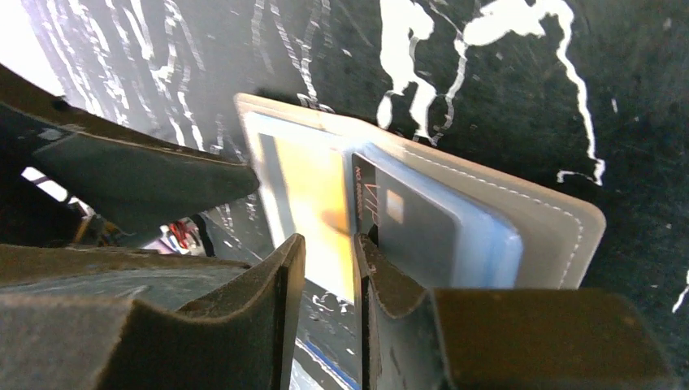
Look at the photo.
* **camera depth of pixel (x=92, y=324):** 3.1 cm
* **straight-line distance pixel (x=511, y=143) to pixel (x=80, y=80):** 48.5 cm
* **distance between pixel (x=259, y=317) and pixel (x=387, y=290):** 3.0 cm
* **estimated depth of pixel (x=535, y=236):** 9.9 cm
